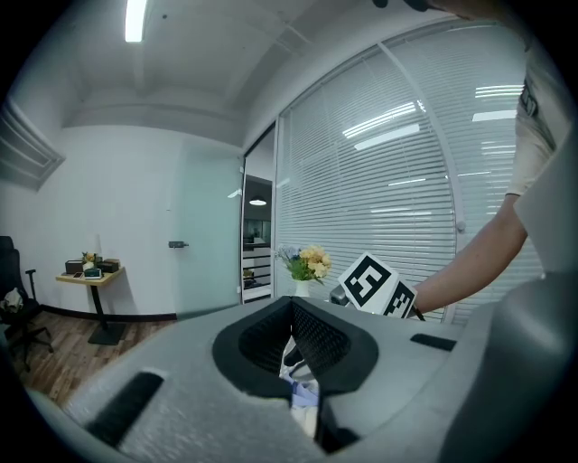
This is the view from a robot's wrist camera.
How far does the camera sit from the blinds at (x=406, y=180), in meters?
0.447 m from the camera.
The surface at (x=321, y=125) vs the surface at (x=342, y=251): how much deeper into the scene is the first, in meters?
Something like 0.122 m.
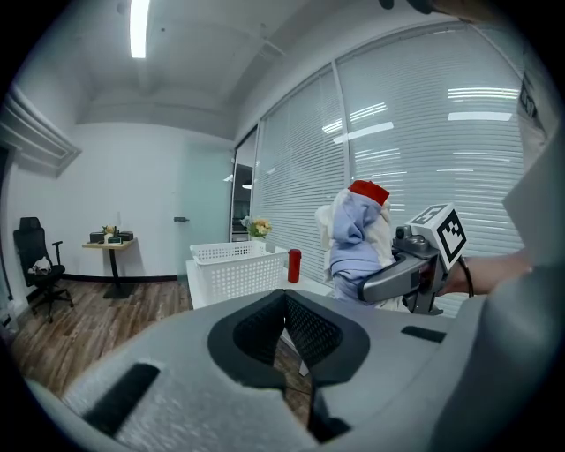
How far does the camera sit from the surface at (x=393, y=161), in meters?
0.488 m from the camera.
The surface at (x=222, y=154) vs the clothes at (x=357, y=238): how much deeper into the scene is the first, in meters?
Something like 1.969 m.
